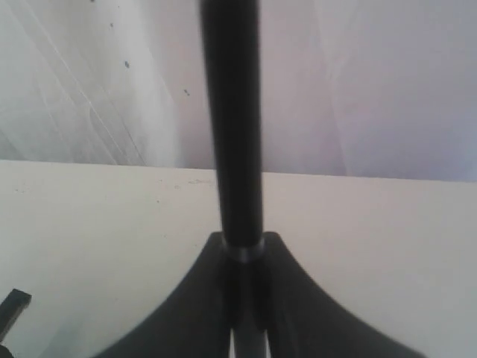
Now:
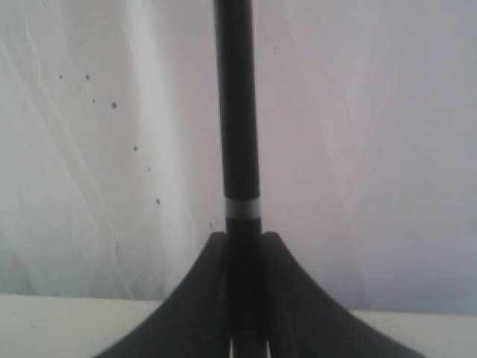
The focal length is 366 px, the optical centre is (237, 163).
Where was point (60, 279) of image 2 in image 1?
[41, 144]
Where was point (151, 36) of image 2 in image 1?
out of view
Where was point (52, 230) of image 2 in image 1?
[21, 94]
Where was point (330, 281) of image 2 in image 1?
[308, 151]
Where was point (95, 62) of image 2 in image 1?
out of view
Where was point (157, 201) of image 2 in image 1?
[126, 63]
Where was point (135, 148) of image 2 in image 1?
[92, 1]
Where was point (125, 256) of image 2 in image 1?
[102, 124]
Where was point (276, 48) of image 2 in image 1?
out of view
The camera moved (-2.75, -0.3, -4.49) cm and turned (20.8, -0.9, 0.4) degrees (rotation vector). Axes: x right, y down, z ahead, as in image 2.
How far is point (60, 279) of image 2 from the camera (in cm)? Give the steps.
Same point in image 1: (41, 144)
Lens distortion: small
With the camera's turn undone = (41, 144) rotated by (-20.8, 0.9, -0.4) degrees = (39, 282)
Parallax in x = 39 - 60 = -21 px
Pixels from centre = 39 - 237 = -198 px
Depth = (focal length * move right - pixels from centre * move ahead) / parallax = (366 * (-2.75) - (-198) * (-4.49)) / (-21) = (-1006.5 - 889.02) / (-21) = -1895.52 / (-21) = 90.3 cm
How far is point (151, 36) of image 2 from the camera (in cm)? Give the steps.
Same point in image 1: out of view, so can't triangulate
Depth: about 54.6 cm
